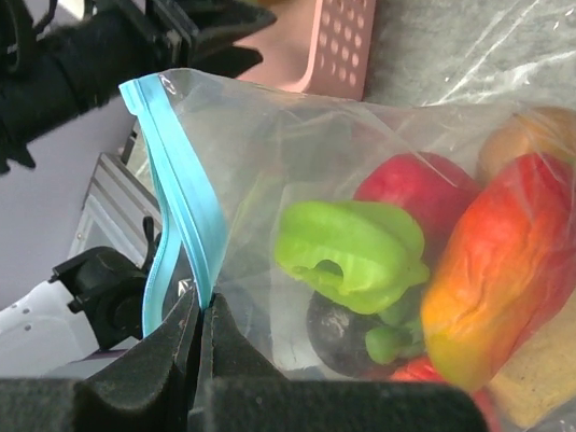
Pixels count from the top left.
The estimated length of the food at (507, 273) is 112 mm.
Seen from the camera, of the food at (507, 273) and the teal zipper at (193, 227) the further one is the food.
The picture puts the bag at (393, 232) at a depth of 221 mm.
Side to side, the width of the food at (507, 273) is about 63 mm.
